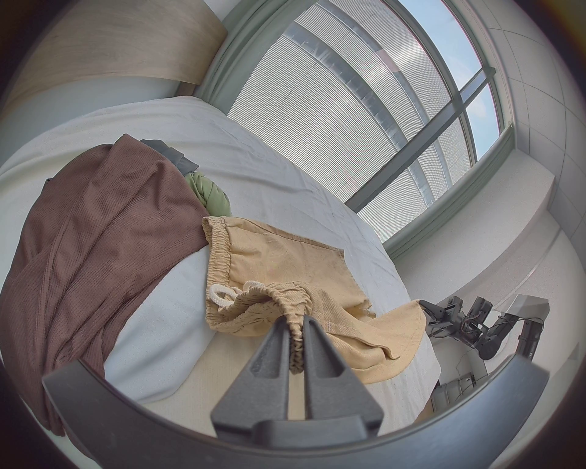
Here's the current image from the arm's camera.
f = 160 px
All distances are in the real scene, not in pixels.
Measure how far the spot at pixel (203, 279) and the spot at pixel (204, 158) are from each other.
Somewhere around 36.2 cm.

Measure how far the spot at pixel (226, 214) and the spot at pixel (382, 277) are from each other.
Somewhere around 82.6 cm.

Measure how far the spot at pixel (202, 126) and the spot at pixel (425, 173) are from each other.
Somewhere around 185.2 cm.

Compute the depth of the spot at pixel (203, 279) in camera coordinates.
It's roughly 18.2 cm from the lens.

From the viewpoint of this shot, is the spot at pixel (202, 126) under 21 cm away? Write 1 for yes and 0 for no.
0

